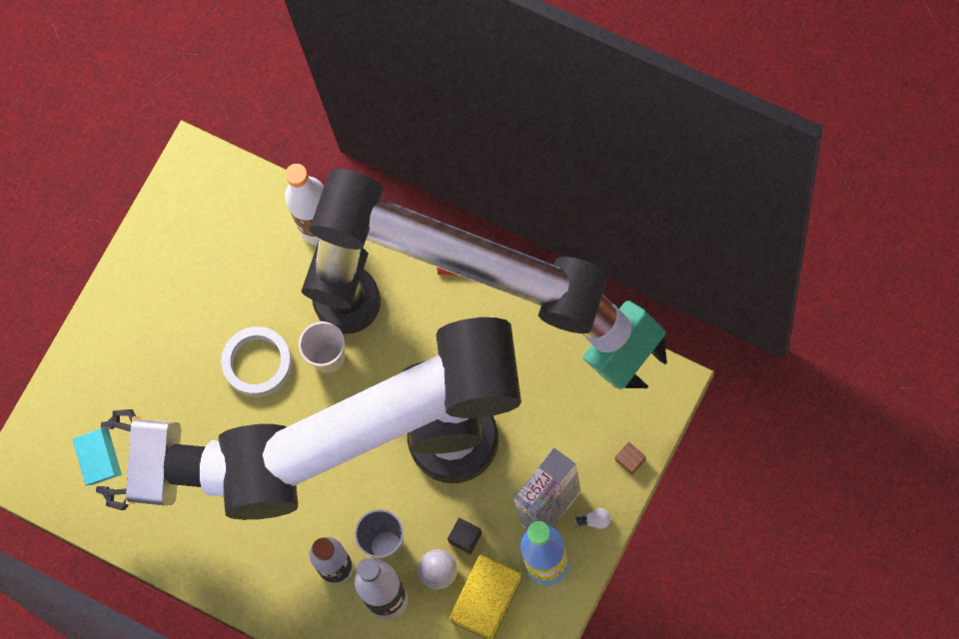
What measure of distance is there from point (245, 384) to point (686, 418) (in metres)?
0.650

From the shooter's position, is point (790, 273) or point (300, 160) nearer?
point (790, 273)

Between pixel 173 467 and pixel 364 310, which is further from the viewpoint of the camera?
pixel 364 310

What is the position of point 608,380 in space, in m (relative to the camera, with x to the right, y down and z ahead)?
(0.182, 0.086, 3.470)

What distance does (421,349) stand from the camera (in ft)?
11.987

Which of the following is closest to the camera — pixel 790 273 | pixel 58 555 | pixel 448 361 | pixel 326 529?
pixel 448 361

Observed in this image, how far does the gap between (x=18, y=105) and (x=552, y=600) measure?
1.780 m

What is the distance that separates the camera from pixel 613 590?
4398 millimetres

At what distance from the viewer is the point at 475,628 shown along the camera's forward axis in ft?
11.464

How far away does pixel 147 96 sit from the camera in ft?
15.569

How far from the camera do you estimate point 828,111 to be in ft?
15.187

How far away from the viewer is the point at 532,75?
3759 mm

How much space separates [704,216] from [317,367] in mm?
739

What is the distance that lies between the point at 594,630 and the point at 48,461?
3.829 ft

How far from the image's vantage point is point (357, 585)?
134.11 inches

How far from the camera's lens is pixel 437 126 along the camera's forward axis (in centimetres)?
423.4

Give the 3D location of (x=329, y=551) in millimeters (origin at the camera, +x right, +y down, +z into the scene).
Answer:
(-209, 323, 3432)
